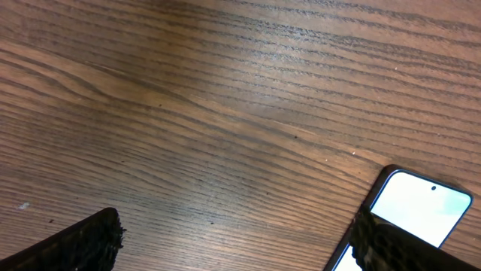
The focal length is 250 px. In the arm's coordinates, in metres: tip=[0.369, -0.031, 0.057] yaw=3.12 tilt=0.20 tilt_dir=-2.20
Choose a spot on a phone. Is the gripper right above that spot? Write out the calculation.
Phone: pixel (419, 203)
Spot straight below the gripper: (227, 159)
Gap right in the picture ~ 0.139 m
Gap up in the picture ~ -0.037 m
Picture right, in the arm's axes = (cos(yaw), sin(yaw)) = (cos(3.12), sin(3.12)) = (-1.000, 0.022)
Picture up, in the arm's axes = (-sin(yaw), cos(yaw)) = (-0.022, -1.000)
Move = gap right * picture right + gap up * picture up = 0.139 * (-1.000, 0.022) + (-0.037) * (-0.022, -1.000) = (-0.138, 0.040) m
Target = tip + move = (0.369, -0.031) + (-0.138, 0.040) = (0.231, 0.009) m
Distance to move = sqrt((-0.138)**2 + 0.040**2) = 0.144 m
Lined up (within 0.02 m)? 0.144 >= 0.02, so no
